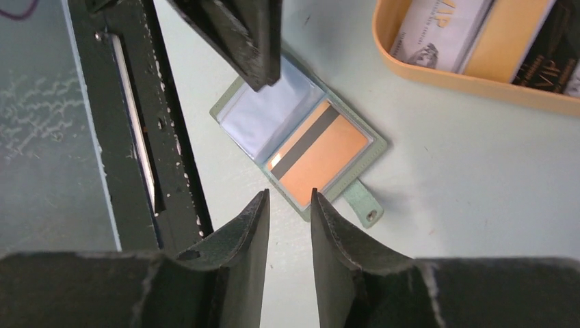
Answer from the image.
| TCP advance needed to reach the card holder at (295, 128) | 12.2 cm |
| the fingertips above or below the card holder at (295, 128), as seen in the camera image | below |
